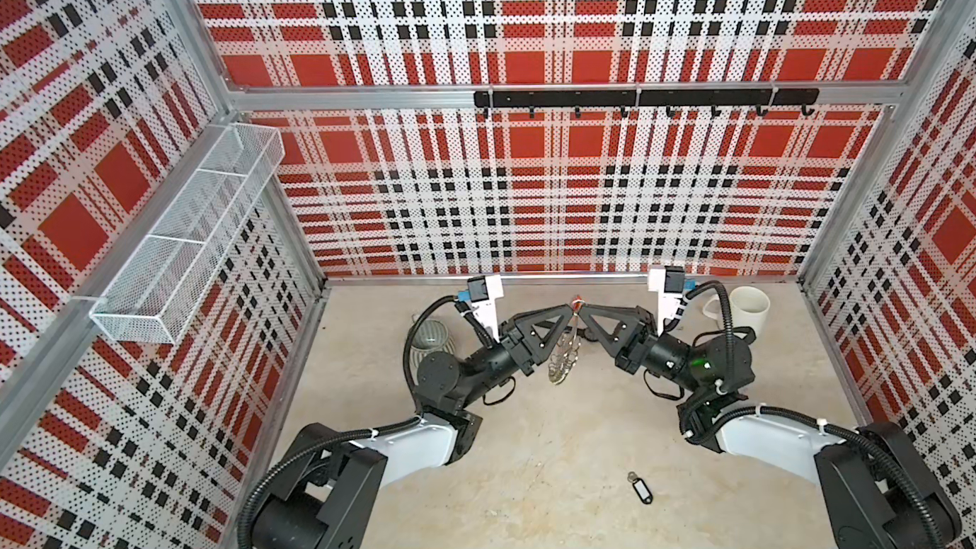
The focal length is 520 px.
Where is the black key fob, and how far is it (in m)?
(638, 484), 0.909 m
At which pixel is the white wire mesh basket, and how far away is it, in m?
(236, 173), 0.822 m
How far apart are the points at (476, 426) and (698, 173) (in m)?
0.723
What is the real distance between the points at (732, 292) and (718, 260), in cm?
19.6
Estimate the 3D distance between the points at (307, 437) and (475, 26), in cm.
70.2
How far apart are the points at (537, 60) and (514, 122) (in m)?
0.132
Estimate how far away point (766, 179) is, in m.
1.088
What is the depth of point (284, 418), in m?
1.019
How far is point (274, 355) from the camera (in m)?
1.117
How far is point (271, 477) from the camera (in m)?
0.461
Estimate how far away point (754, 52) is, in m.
0.886
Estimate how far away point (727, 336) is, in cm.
57.8
